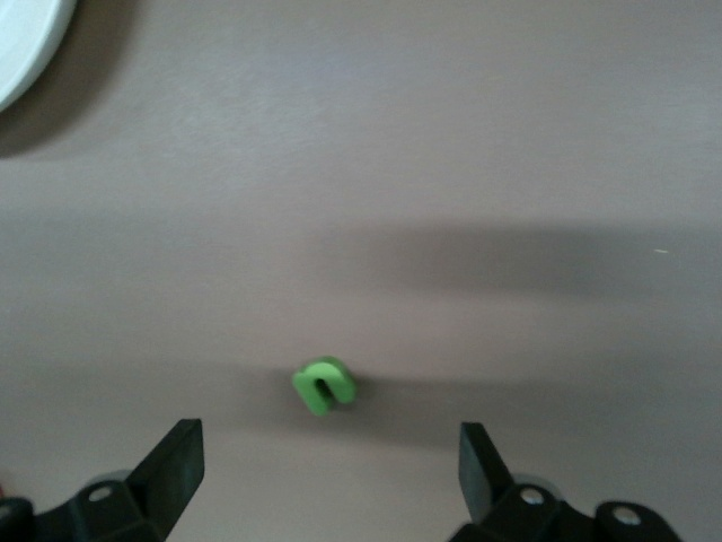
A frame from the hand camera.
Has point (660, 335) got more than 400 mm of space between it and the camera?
no
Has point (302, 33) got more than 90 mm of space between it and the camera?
yes
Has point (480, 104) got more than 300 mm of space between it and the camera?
no
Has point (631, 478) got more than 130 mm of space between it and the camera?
yes
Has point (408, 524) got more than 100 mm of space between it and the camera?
yes
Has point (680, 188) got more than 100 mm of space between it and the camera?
yes
